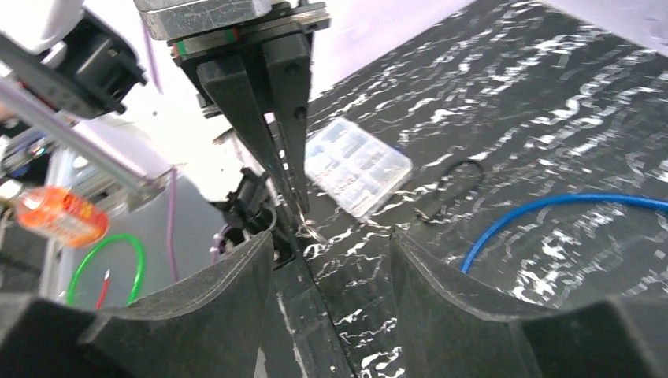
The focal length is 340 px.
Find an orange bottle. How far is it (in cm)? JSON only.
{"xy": [57, 214], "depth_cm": 69.9}
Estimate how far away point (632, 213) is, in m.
0.46
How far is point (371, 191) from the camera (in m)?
0.57
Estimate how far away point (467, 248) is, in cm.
50.6
